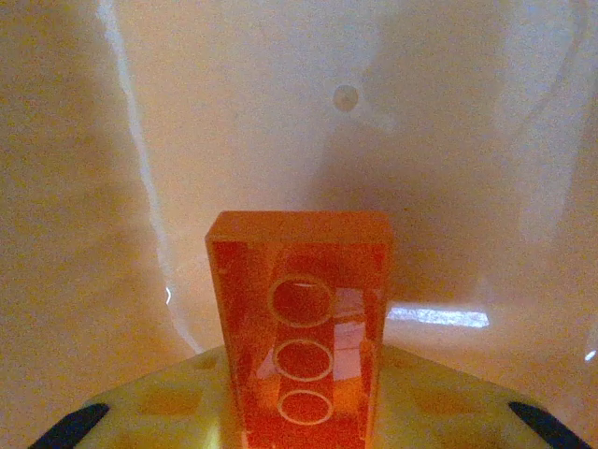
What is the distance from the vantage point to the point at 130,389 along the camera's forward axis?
6.8cm

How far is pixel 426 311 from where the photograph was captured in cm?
10.3

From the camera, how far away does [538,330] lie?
94mm

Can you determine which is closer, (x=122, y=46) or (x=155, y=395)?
(x=155, y=395)

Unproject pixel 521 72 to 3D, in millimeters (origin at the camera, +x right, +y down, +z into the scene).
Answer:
(45, -31, 73)

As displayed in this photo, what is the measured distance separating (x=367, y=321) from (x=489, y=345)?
0.050 m

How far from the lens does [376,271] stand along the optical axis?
0.224ft

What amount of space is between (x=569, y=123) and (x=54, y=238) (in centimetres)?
12.7

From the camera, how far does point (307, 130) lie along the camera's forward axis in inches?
3.62

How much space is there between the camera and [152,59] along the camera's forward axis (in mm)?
97

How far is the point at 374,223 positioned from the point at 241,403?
1.96 inches

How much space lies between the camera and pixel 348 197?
0.096m

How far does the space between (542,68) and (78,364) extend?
13.7cm

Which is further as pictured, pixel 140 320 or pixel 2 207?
pixel 140 320

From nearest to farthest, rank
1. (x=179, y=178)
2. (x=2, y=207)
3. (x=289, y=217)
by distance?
(x=289, y=217)
(x=2, y=207)
(x=179, y=178)

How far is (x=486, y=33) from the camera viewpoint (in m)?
0.072

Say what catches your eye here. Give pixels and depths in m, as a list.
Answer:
- orange tub (280,112): 0.092 m
- orange brick (299,309): 0.074 m

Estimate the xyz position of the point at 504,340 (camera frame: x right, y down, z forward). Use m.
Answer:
(0.056, 0.031, 0.099)
